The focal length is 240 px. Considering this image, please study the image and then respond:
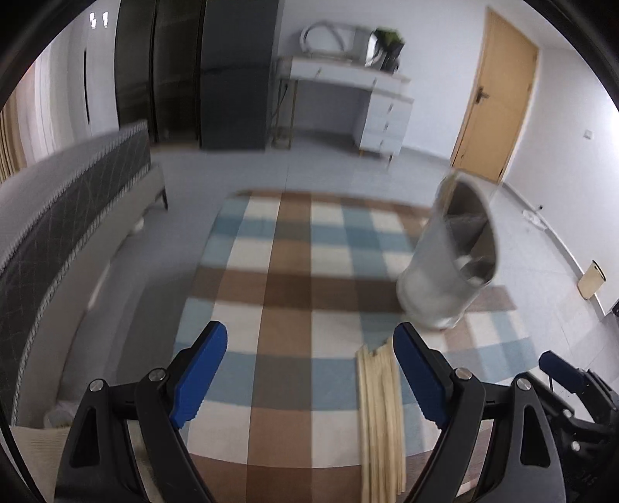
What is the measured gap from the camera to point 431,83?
1483mm

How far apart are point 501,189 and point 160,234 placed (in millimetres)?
3283

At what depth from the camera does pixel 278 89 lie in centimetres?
148.2

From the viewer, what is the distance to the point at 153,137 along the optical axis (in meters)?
1.39

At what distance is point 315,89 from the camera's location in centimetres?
161.9

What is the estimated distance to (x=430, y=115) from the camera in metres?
1.73

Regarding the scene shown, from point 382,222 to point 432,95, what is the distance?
2.10 meters

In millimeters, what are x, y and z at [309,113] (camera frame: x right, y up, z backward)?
(8, 1309, -1785)

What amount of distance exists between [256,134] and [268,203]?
1.28 meters

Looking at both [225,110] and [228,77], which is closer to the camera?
[228,77]

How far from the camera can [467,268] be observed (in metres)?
0.23

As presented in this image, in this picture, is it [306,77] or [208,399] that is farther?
[306,77]

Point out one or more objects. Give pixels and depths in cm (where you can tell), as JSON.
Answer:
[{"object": "grey sofa", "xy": [70, 217]}, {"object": "checked cloth", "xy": [290, 271], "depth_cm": 33.5}, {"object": "holder", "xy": [451, 252], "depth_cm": 21.3}]

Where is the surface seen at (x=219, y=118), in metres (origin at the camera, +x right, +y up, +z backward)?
(-0.602, 0.978, -1.309)

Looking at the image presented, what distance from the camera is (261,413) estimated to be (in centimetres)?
19.9

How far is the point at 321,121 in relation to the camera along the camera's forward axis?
1843 mm

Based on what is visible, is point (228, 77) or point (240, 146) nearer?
point (228, 77)

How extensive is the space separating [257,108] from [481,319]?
160.9 centimetres
